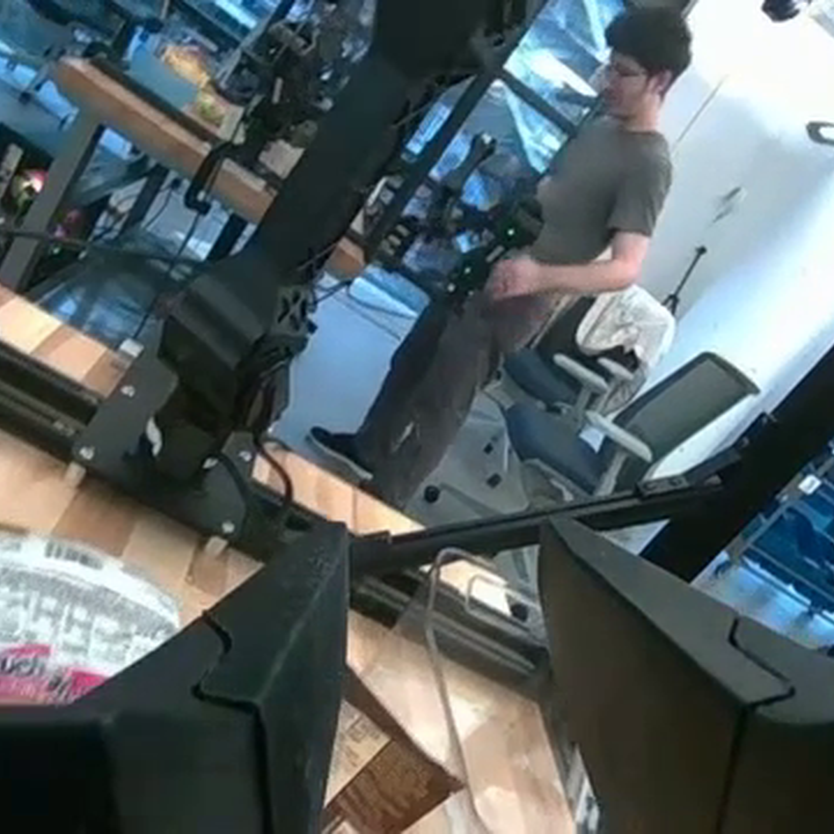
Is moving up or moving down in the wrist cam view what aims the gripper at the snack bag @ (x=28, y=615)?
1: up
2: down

2: down

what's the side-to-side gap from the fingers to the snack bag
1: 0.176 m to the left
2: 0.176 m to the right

1: 0.176 m to the left

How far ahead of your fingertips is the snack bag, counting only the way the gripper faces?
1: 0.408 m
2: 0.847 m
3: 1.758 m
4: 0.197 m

4: 0.197 m

